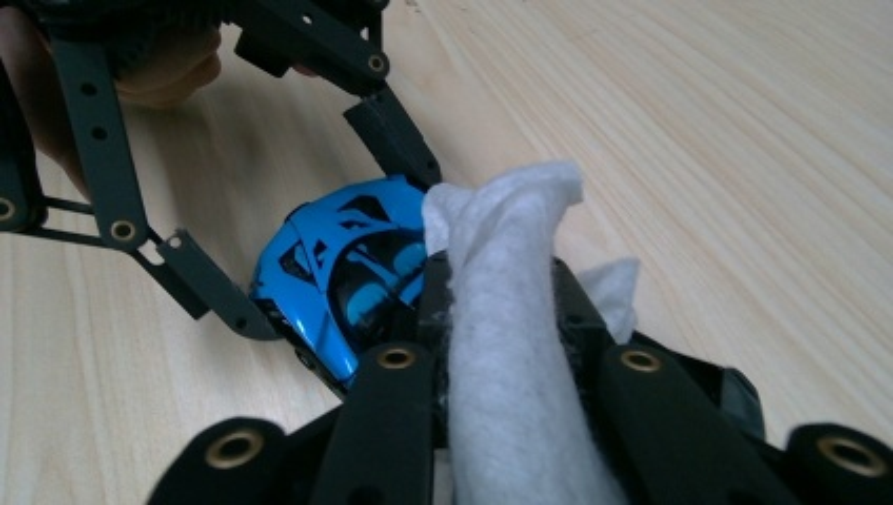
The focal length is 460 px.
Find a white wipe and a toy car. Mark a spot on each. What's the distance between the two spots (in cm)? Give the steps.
White wipe: pixel (525, 455), depth ≈ 5.9 cm
Toy car: pixel (335, 285), depth ≈ 13.4 cm
Difference in the image plane ≈ 4.5 cm
Depth difference = 13.4 - 5.9 = 7.5 cm
Distance = sqrt(difference in the image plane^2 + depth difference^2) = sqrt(4.5^2 + 7.5^2) = 8.7 cm
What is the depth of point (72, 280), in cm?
16.3
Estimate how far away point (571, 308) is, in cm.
8.5
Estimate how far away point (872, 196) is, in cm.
17.3
